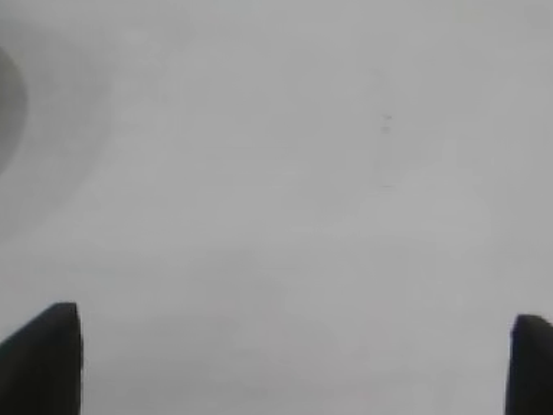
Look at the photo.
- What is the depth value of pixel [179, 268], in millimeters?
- 406 millimeters
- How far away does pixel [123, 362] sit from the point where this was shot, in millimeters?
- 373 millimeters
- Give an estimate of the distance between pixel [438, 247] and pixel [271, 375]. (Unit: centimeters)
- 11.8 centimeters
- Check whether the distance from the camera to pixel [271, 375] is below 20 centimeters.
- no
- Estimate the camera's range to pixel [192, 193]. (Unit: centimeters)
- 43.9 centimeters
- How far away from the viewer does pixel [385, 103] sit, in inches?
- 18.9 inches
